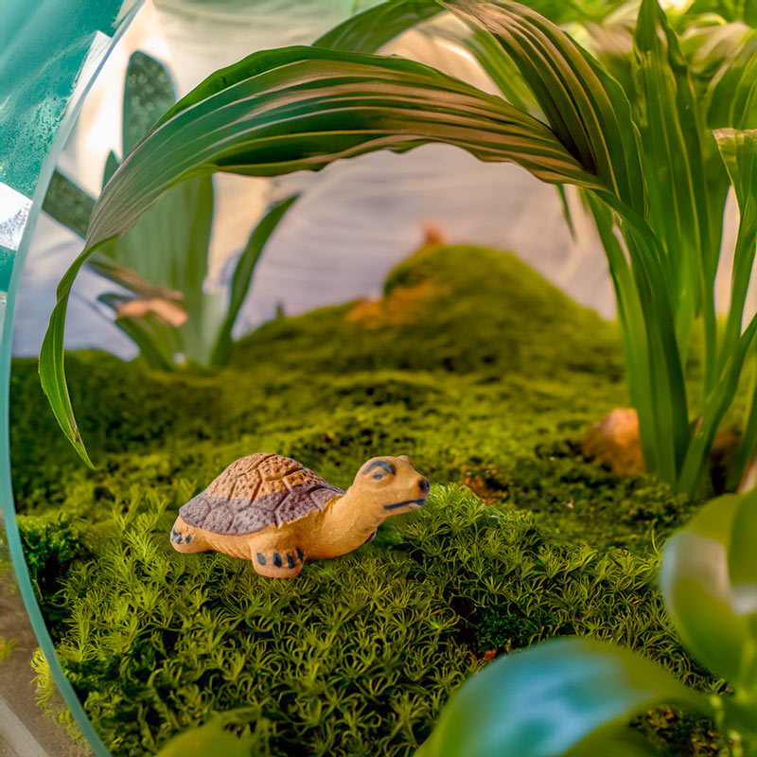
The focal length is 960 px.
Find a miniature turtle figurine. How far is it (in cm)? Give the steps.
Pixel: (293, 512)
Endpoints: (172, 529), (428, 491)
Apparent size = √((428 − 172)² + (529 − 491)²) = 259 px
True size ≈ 4.9 cm
Distance = focal length × true size / apparent size = 960 × 4.9 / 259 = 18.2 cm
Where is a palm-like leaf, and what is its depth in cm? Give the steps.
Pixel: (301, 137)
Endpoints: (93, 213), (509, 104)
Apparent size = √((509 − 93)² + (213 − 104)²) = 430 px
True size ≈ 7.0 cm
Distance = focal length × true size / apparent size = 960 × 7.0 / 430 = 15.6 cm
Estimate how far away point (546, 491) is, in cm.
23.8
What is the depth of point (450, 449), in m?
0.254
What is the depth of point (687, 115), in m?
0.218
